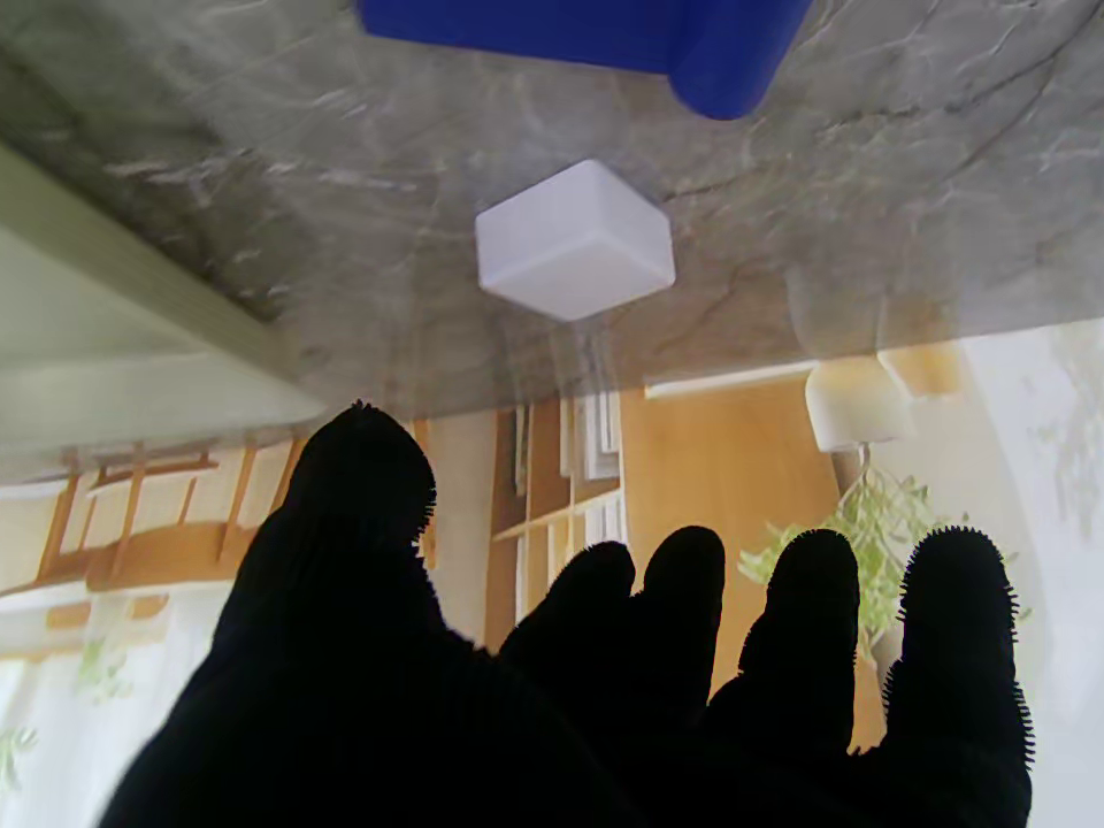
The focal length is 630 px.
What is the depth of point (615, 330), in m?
0.386
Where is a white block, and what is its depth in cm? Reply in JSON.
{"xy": [576, 237], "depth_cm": 21.7}
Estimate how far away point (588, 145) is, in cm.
21.0
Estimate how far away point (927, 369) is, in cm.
48.3
